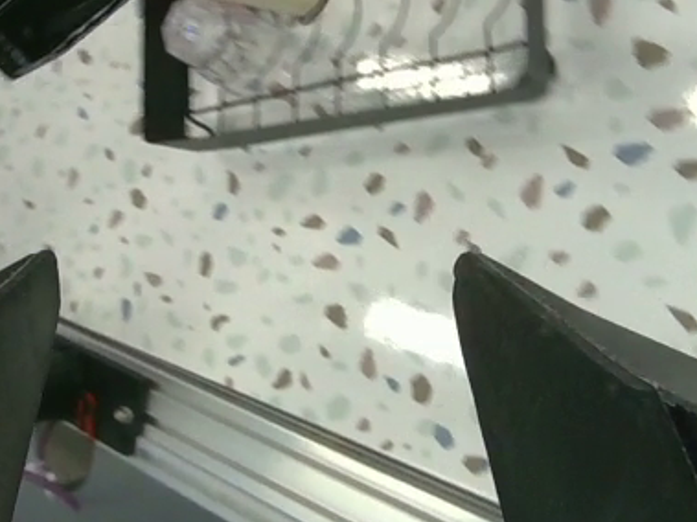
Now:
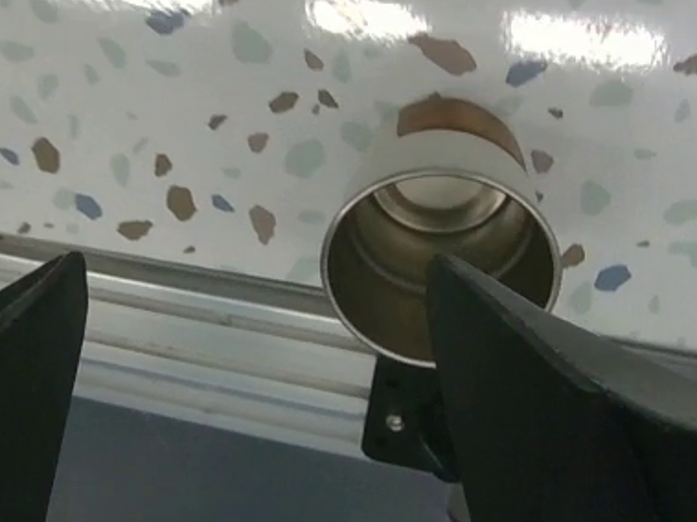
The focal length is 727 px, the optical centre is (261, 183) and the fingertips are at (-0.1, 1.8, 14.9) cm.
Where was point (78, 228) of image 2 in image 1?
[430, 454]
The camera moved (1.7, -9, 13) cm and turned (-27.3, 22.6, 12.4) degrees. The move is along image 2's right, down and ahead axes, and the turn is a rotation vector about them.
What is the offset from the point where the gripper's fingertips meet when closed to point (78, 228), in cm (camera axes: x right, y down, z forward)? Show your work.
Match in image 1: (430, 454)
Lens distortion: small
Without the rotation = (430, 454) rotated by (27.3, -22.6, -12.4) degrees = (148, 84)
Parallax in y = 84 - 228 = -144 px
Pixels from centre = 84 - 183 = -99 px
Depth = (focal length · move down - pixels from centre · move ahead) / parallax = (727 · (-9) - (-99) · 13) / (-144) = (-6543 - (-1287)) / (-144) = -5256 / (-144) = 36.5 cm
Right of the camera = (x - centre x) · depth / focal length = (78 - 261) · 36.5 / 727 = -9.2 cm
Down from the camera = (y - centre y) · depth / focal length = (228 - 183) · 36.5 / 727 = 2.3 cm
Offset = (right, down, depth) - fingertips = (-9.2, 2.3, 36.5) - (-0.1, 1.8, 14.9) = (-9.1, 0.5, 21.6) cm
Between the fingers? no
